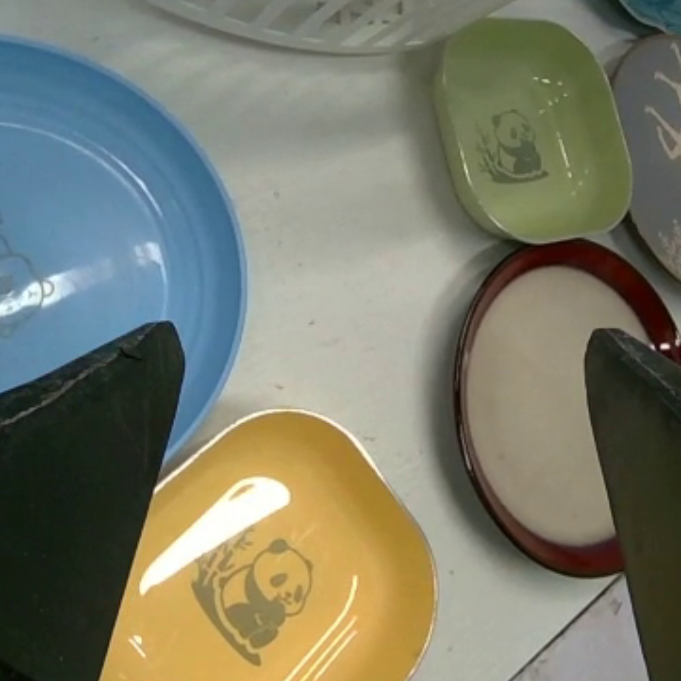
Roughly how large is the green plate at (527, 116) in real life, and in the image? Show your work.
Real span ≈ 14.5 cm
Opposite edges: (503, 19), (559, 241)
Apparent span = √((559 - 503)² + (241 - 19)²) = 229 px
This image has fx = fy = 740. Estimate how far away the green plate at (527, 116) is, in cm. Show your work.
Distance = focal length × real span / apparent span = 740 × 14.5 / 229 = 46.9 cm
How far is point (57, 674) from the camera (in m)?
0.100
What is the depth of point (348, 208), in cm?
41.0
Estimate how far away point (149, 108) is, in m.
0.334
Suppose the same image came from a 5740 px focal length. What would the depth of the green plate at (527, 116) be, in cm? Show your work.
Distance = focal length × real span / apparent span = 5740 × 14.5 / 229 = 363.4 cm
